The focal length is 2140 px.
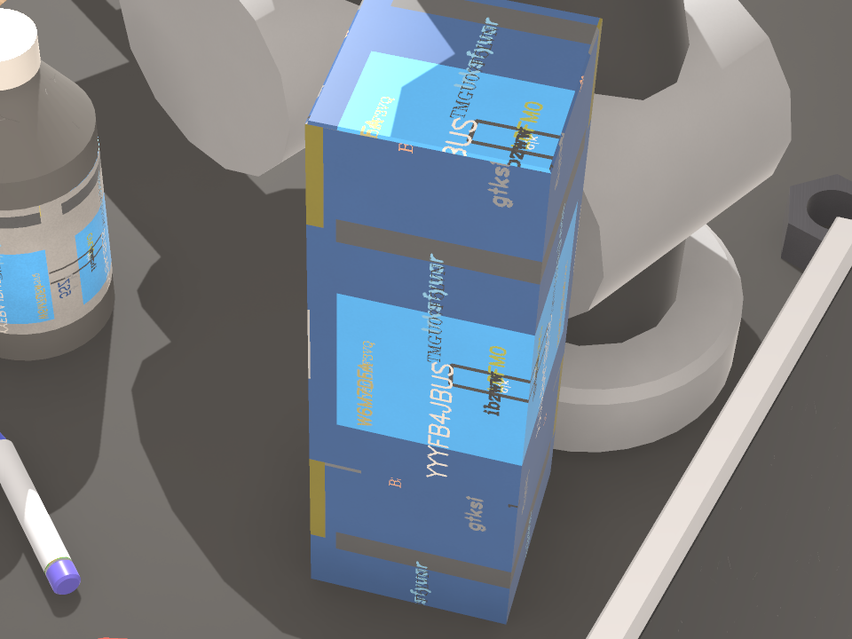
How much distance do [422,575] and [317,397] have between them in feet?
0.296

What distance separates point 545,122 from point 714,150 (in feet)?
0.490

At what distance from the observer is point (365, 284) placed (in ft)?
2.119

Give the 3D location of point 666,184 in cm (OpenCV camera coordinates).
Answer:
(8.2, -4.6, 72.8)

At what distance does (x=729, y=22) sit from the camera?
75.1 cm

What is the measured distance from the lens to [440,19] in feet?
2.094

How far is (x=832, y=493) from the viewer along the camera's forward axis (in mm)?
632

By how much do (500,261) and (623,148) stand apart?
0.110 m

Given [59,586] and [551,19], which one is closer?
[551,19]

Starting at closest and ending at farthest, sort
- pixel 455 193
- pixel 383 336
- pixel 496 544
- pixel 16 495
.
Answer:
pixel 455 193
pixel 383 336
pixel 496 544
pixel 16 495

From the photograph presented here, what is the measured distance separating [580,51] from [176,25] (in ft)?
0.661

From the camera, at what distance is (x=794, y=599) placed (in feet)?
2.044

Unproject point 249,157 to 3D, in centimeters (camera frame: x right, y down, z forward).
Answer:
(-6.5, -6.0, 78.6)

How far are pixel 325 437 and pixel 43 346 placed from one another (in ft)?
0.558

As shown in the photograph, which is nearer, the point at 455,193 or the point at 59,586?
the point at 455,193

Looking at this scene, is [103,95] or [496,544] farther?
[103,95]

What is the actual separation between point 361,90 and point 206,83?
17.9cm

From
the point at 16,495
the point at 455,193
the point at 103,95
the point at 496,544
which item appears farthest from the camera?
the point at 103,95

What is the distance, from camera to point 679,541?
0.518m

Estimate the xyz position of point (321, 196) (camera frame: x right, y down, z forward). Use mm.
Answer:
(-30, -36, 624)

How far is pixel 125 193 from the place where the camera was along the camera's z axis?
35.30 inches

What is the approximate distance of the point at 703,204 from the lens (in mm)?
749

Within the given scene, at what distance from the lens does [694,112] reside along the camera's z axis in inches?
28.92
